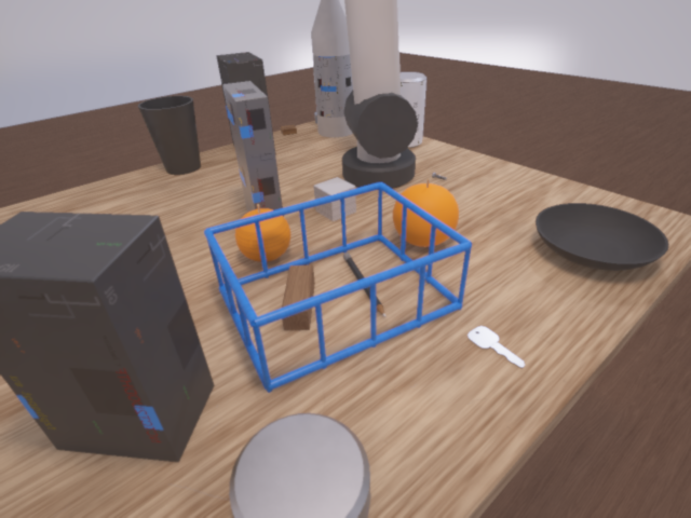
The cup at x=173, y=132 lies at a distance from the box at x=254, y=145 of about 10.9 inches.
The bowl at x=600, y=236 lies at a distance from the pencil at x=361, y=275 of about 11.8 inches.
The point at x=276, y=312 lies at a distance from the point at x=118, y=447 of about 5.7 inches.
The point at x=642, y=237 lies at a distance from the point at x=478, y=172 of about 10.5 inches.
The point at x=393, y=165 lies at a distance from the point at x=167, y=123 of about 14.2 inches.
